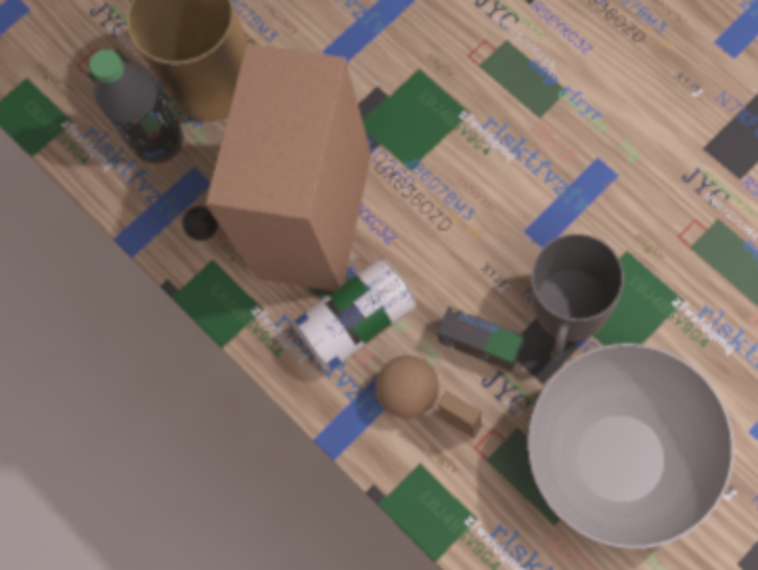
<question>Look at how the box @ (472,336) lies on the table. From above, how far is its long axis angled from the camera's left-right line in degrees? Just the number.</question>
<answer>24</answer>
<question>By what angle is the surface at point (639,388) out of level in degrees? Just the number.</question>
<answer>52</answer>
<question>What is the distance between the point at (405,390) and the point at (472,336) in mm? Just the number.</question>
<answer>93</answer>
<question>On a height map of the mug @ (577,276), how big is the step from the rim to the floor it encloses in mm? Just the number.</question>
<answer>101</answer>
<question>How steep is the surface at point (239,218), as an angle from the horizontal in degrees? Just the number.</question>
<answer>89</answer>
